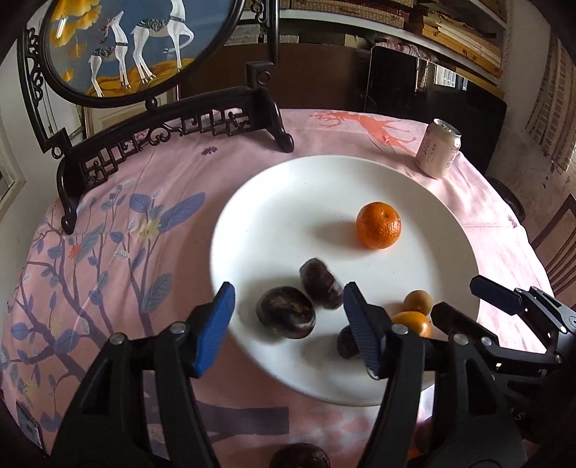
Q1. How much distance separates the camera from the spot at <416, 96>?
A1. It's 177.8 cm away.

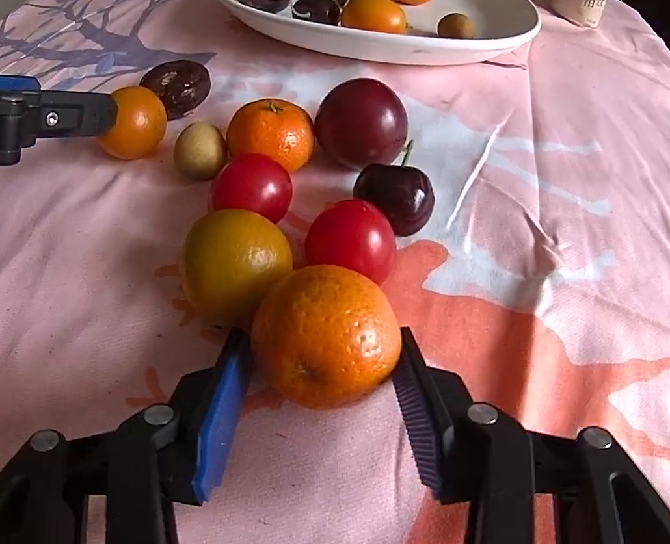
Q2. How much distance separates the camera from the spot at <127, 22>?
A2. It's 26.3 cm away.

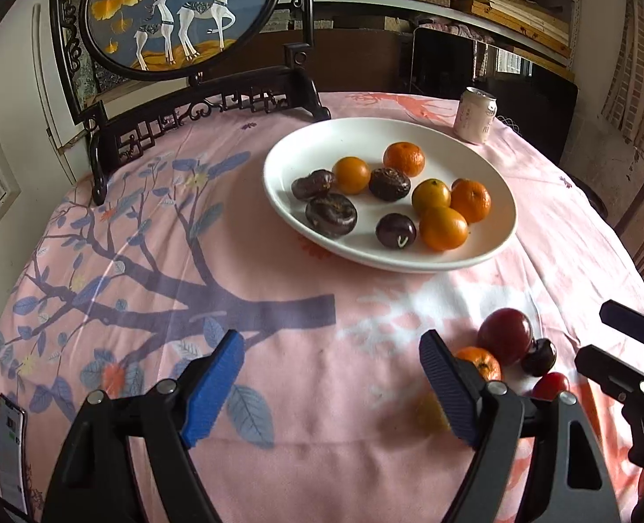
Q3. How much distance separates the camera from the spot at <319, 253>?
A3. It's 21.5 cm away.

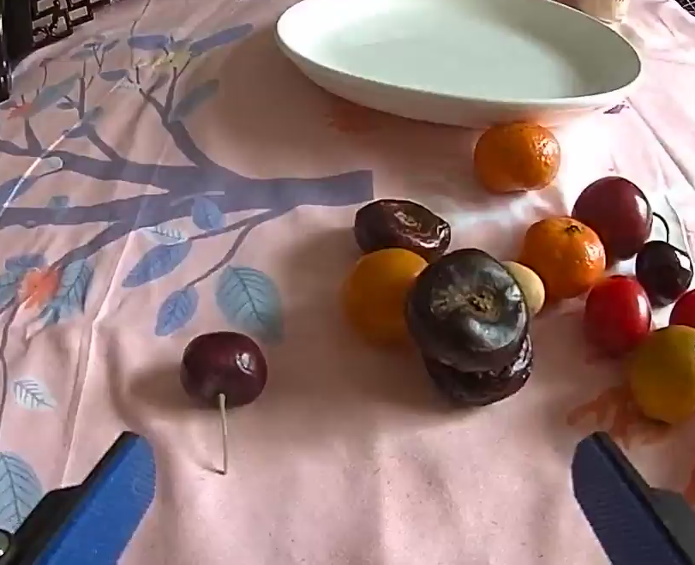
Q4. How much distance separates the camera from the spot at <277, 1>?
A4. It's 46.3 cm away.

